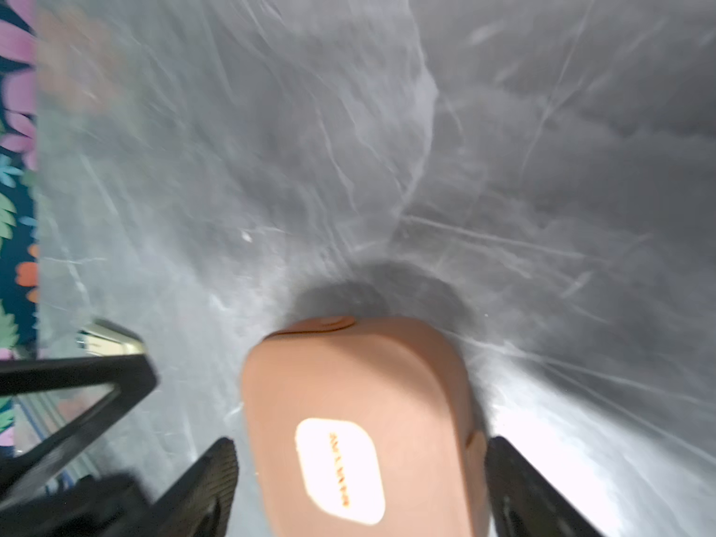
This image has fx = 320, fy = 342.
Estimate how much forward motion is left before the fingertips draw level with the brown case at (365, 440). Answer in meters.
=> 0.019 m
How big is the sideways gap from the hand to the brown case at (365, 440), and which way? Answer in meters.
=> right by 0.007 m
